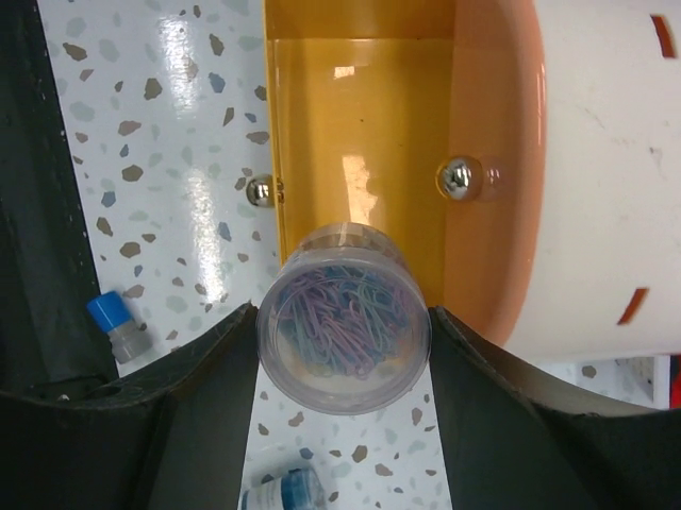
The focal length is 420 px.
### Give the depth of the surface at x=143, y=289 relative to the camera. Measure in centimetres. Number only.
39.7

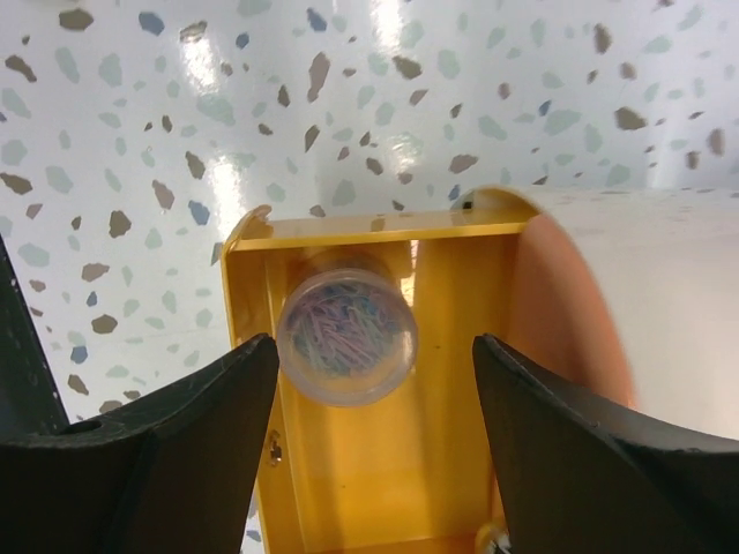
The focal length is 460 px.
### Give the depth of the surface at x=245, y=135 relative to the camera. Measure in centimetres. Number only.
30.6

